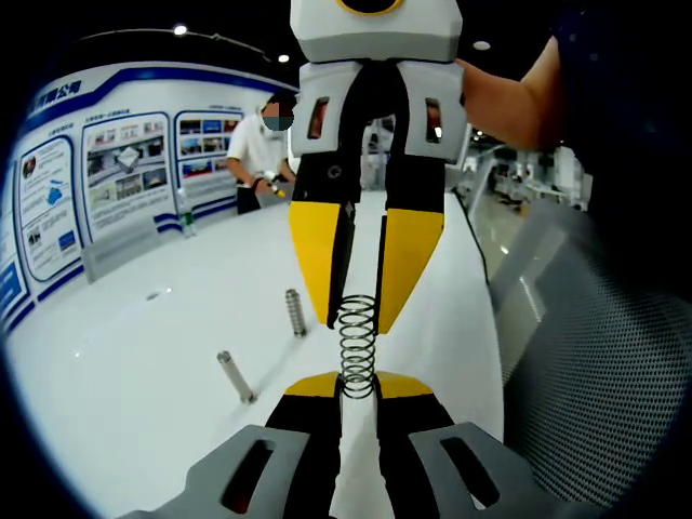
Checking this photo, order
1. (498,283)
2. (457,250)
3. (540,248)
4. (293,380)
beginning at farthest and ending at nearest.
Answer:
(457,250) > (498,283) > (540,248) > (293,380)

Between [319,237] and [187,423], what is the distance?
0.694ft

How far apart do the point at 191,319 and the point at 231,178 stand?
2.49 metres

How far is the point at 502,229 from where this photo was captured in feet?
9.74

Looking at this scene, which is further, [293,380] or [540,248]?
[540,248]

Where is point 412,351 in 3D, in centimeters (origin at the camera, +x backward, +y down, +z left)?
(-21.8, 8.9, -6.2)

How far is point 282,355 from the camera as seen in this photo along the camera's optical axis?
0.22m

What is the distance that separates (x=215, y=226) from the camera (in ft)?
3.13

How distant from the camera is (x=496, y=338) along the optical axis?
21.5 cm

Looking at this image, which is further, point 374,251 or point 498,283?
point 374,251

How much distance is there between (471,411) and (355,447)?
99 mm

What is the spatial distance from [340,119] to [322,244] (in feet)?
0.17

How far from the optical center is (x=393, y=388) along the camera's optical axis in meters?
0.09

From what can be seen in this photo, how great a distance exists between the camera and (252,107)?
86.03 inches

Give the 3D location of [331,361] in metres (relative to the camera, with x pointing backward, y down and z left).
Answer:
(-0.215, 0.096, 0.021)

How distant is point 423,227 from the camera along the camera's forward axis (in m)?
0.07

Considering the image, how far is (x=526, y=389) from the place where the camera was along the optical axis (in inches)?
6.06

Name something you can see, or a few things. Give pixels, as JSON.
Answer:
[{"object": "working spring", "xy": [357, 338]}]
